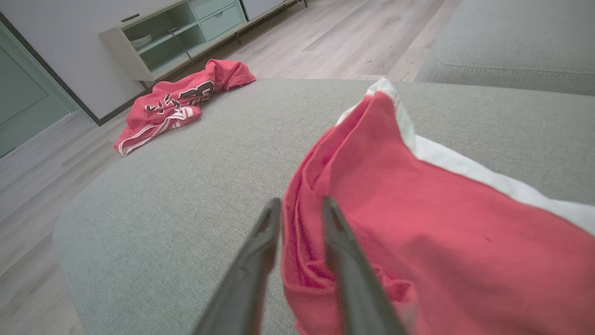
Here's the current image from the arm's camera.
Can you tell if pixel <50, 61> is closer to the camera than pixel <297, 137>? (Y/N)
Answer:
N
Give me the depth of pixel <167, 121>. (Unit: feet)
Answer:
1.4 feet
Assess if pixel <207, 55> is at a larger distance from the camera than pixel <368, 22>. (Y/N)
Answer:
Y
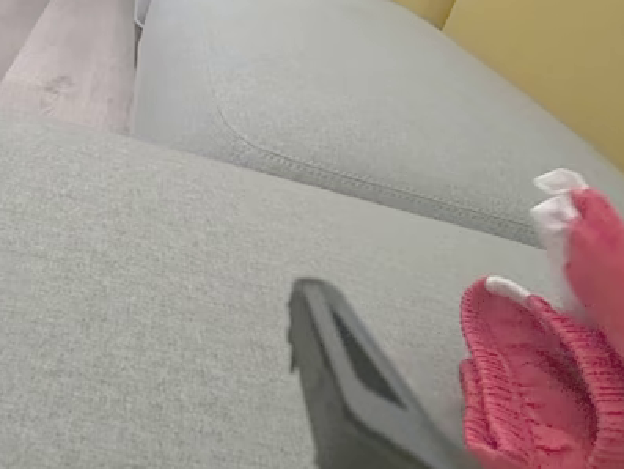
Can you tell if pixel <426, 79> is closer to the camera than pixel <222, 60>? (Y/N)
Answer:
N
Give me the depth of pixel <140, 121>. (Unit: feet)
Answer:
3.4 feet
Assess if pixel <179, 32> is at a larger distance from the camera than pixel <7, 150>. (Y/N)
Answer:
Y
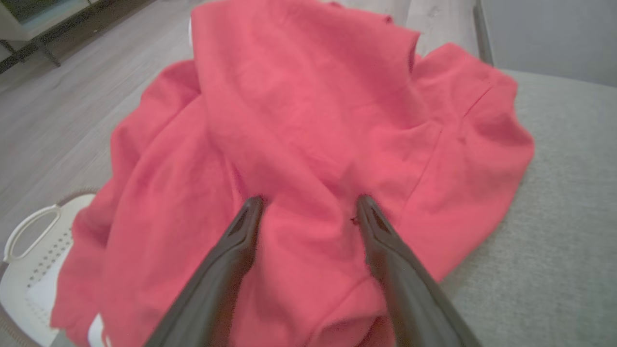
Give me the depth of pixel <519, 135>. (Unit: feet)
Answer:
0.4 feet
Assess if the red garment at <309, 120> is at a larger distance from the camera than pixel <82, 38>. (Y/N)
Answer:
N
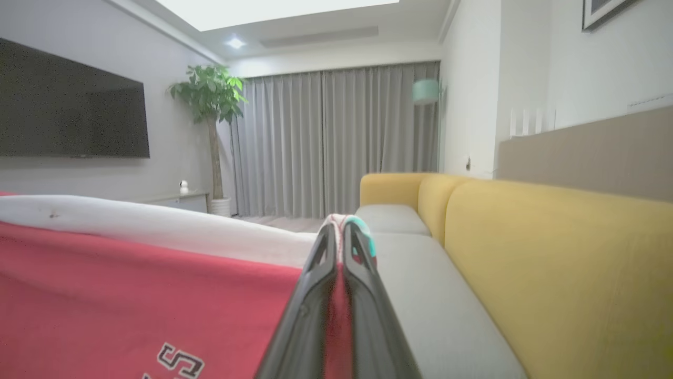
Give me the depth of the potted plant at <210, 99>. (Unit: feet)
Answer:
9.9 feet
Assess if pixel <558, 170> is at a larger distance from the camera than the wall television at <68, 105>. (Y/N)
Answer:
N
